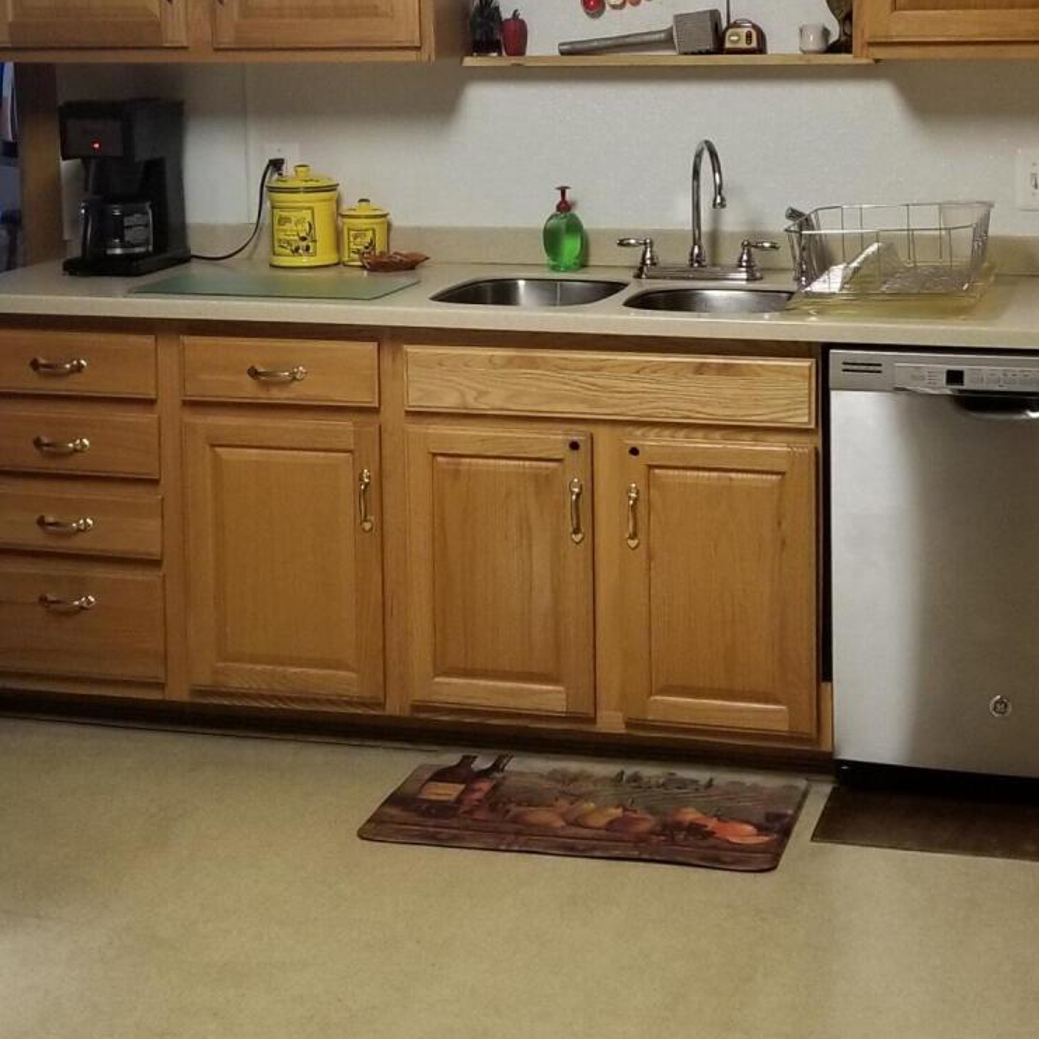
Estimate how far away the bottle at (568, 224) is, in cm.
441.5
